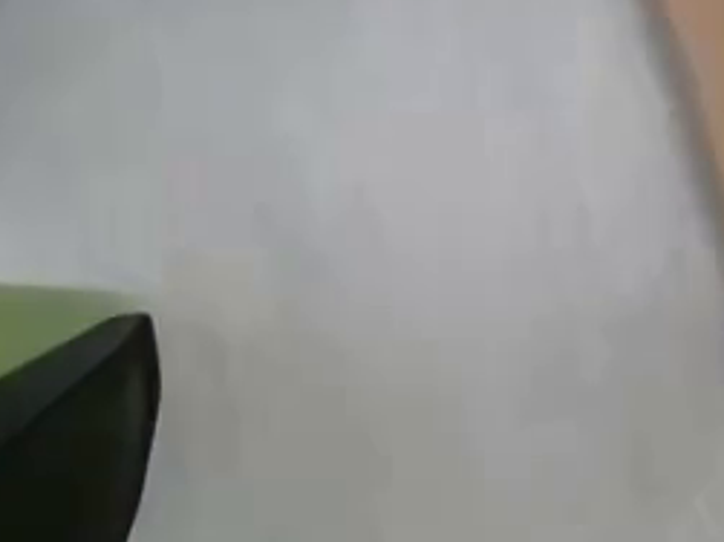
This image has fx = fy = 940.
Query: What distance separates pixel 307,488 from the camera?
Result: Pixel 307,488 has a depth from the camera of 39 cm.
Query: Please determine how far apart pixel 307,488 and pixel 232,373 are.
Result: The segment joining pixel 307,488 and pixel 232,373 has a length of 6 cm.
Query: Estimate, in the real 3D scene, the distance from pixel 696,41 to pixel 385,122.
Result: As the crow flies, pixel 696,41 to pixel 385,122 is 13 cm.
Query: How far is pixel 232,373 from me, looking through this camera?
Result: Looking through the camera, pixel 232,373 is about 40 cm away.
